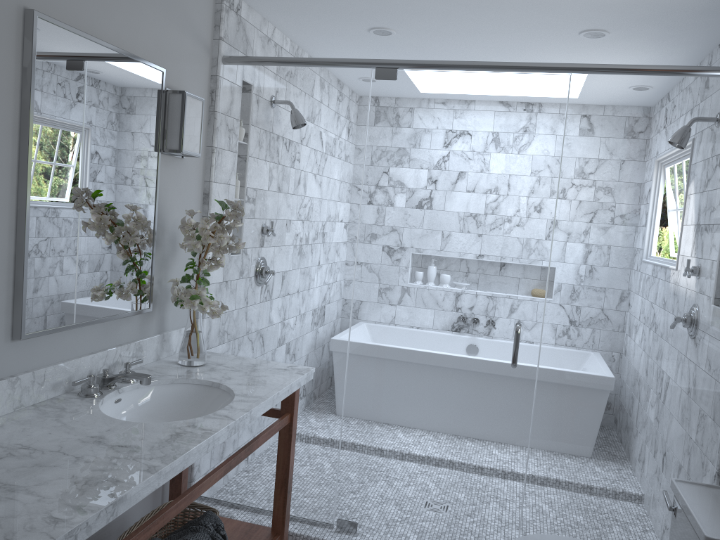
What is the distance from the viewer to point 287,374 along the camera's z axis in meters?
2.61

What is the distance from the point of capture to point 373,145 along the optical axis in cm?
765

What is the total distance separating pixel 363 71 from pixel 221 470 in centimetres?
612

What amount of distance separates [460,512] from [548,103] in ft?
16.2

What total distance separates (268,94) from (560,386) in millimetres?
4208

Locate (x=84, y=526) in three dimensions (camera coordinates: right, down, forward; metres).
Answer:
(-0.58, 0.54, 1.31)

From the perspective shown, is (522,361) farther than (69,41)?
Yes

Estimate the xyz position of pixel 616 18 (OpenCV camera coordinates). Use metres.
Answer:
(1.16, -1.14, 2.83)

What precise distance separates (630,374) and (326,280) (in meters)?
3.17

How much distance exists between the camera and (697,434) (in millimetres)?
4622

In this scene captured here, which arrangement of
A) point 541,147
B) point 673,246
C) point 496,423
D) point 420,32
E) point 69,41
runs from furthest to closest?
point 541,147
point 673,246
point 496,423
point 420,32
point 69,41

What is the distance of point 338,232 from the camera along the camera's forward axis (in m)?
7.07

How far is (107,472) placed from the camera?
5.07ft

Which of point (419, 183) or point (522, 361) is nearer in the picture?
point (522, 361)

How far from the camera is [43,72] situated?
1.87 meters

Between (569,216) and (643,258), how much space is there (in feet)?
2.94

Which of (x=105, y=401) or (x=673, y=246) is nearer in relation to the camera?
(x=105, y=401)

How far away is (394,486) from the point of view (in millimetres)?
4867

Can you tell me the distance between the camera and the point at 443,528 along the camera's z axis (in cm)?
444

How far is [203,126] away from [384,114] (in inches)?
204

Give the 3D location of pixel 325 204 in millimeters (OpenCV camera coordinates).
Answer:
(-379, -730, 6924)

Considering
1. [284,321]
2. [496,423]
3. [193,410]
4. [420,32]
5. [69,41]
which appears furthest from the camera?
[284,321]

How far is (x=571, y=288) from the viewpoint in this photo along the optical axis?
6561mm
